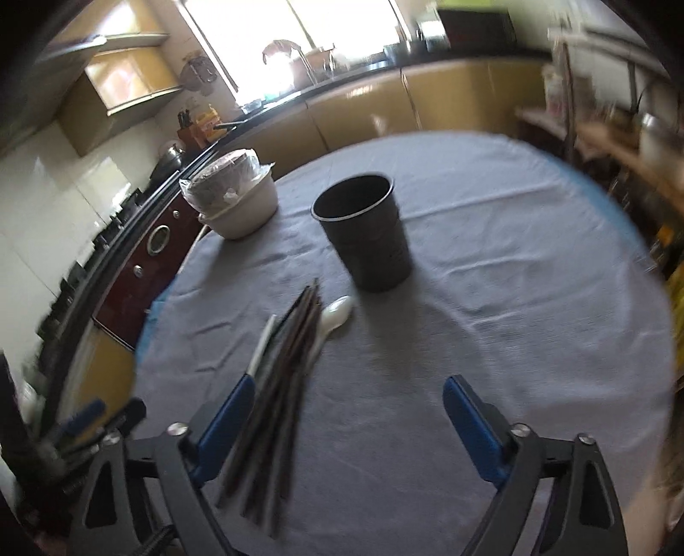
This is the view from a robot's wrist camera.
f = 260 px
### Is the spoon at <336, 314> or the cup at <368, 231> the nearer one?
the cup

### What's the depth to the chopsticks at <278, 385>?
approx. 25.3 cm

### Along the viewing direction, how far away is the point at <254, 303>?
approx. 35.1 cm

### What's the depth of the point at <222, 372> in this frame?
approx. 29.4 cm

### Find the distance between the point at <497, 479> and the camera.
approx. 5.6 cm

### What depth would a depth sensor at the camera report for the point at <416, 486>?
approx. 15.5 cm

